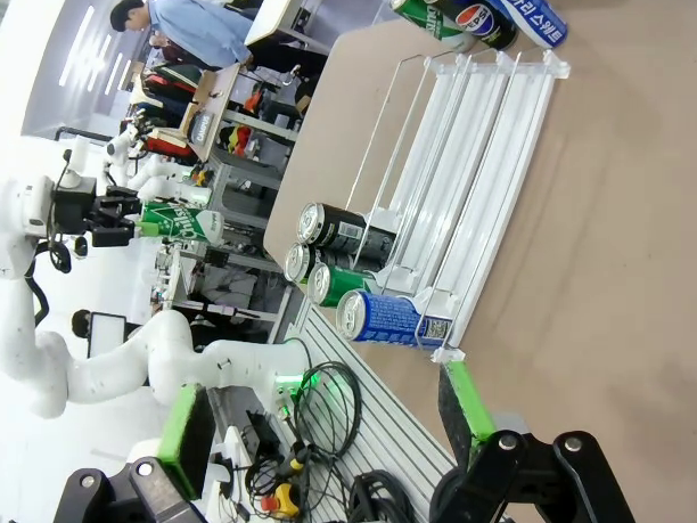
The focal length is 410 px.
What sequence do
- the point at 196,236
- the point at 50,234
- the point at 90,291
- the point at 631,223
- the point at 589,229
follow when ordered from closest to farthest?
the point at 631,223
the point at 589,229
the point at 50,234
the point at 196,236
the point at 90,291

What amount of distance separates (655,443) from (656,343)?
0.09 m

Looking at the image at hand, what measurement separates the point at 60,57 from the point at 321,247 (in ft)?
15.65

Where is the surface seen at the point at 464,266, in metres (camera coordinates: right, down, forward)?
(0.139, 0.005, 0.483)

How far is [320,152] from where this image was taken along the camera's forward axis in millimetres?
895

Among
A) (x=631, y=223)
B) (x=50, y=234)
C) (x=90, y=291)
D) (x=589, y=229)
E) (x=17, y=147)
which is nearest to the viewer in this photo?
(x=631, y=223)

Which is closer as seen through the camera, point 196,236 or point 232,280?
point 196,236

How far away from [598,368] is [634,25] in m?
0.37

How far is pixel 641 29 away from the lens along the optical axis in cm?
31.7

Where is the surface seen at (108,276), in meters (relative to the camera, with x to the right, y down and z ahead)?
(-1.599, 0.093, 2.437)

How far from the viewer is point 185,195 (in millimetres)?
2386

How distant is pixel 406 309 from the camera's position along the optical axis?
1.429 ft

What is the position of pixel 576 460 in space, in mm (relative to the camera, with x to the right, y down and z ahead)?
(56, 49, 83)

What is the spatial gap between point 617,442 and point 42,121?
5.12 m

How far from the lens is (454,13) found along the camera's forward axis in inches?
17.44

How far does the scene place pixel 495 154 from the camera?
0.47 m

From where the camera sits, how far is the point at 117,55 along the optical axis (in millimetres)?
4277

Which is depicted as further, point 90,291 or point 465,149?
point 90,291

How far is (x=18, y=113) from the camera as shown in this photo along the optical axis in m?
2.96

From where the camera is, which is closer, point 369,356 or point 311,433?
point 369,356

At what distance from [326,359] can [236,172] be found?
1.85 meters

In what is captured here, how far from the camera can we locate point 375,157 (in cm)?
70.6

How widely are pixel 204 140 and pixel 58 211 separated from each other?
6.172 feet
